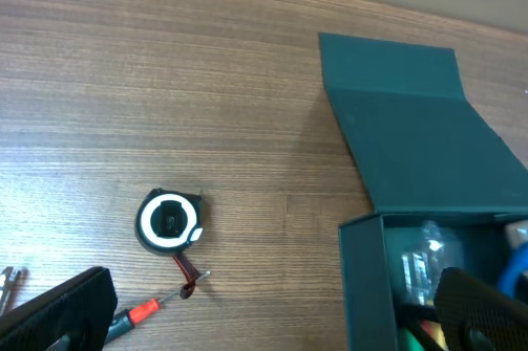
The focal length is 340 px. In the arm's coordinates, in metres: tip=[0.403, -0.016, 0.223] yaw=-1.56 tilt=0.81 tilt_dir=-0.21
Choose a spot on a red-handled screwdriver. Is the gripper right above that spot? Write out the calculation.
Red-handled screwdriver: pixel (128, 317)
Where the gripper would land: (220, 280)
Offset right in the image ≈ -0.074 m
Offset up in the image ≈ -0.030 m
Image right, in the arm's axes = (cos(yaw), sin(yaw)) = (cos(-1.56), sin(-1.56)) = (0.011, -1.000)
Image up, in the arm's axes = (-sin(yaw), cos(yaw)) = (1.000, 0.011)
Move = offset right × image right + offset up × image up = -0.074 × (0.011, -1.000) + (-0.030) × (1.000, 0.011) = (-0.031, 0.074) m
Goal = tip + move = (0.403, -0.016) + (-0.031, 0.074) = (0.372, 0.058) m
Length of the move = √((-0.031)² + 0.074²) = 0.080 m
Lined up (within 0.02 m)? 0.080 ≥ 0.02, so no
